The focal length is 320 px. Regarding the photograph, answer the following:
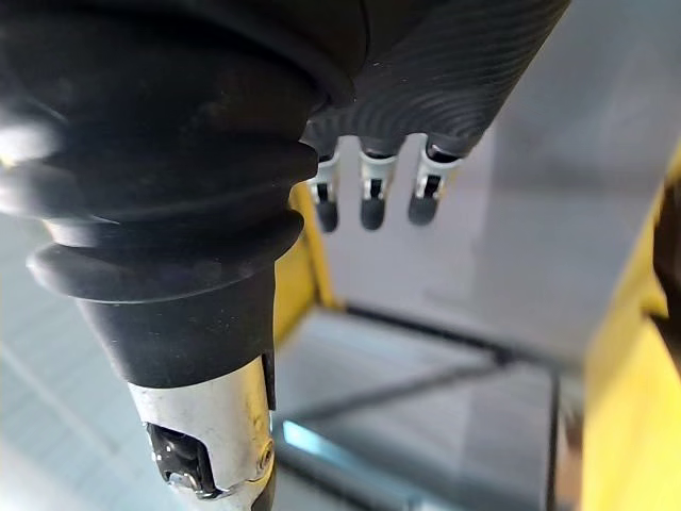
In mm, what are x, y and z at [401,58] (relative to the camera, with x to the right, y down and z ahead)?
(16, -47, 71)

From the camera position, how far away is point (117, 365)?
0.066 meters

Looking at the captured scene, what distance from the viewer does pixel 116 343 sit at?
6.2 centimetres

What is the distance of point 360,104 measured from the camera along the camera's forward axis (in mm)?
95

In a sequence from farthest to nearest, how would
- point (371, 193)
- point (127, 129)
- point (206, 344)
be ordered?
point (371, 193), point (206, 344), point (127, 129)

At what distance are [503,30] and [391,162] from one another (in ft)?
0.315

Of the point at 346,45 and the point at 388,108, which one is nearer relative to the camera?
the point at 346,45

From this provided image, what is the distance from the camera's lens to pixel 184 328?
0.204 ft

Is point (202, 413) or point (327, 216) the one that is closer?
point (202, 413)

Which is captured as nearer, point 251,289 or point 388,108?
point 251,289

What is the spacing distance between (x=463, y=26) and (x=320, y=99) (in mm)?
32

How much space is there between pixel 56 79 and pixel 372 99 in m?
0.074

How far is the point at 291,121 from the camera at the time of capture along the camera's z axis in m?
0.065

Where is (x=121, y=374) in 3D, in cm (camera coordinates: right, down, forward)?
(-4.4, 2.2, 6.6)

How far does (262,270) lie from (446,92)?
0.224 feet

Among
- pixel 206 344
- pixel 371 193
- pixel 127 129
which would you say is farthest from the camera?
pixel 371 193

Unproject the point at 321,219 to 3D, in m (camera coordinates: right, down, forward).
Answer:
(-0.006, -0.028, 0.185)

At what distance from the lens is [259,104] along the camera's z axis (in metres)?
0.055

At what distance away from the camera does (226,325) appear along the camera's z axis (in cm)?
6.6

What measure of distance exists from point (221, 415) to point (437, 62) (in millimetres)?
94

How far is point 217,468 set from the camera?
3.02 inches

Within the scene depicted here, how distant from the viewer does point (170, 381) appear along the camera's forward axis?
65mm
